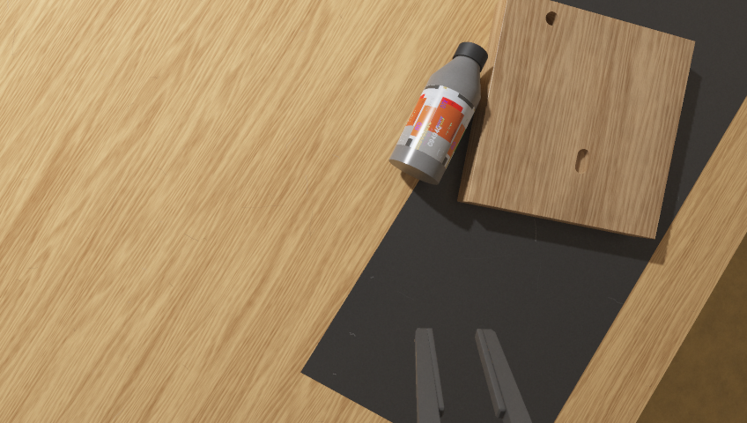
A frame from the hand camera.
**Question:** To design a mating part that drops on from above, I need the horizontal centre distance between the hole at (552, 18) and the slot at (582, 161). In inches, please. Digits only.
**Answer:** 5.5

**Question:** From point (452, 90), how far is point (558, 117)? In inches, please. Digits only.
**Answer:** 4.6

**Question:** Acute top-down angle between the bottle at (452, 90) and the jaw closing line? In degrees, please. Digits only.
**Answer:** 64

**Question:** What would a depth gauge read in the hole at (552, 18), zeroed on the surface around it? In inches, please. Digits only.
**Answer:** 0.5

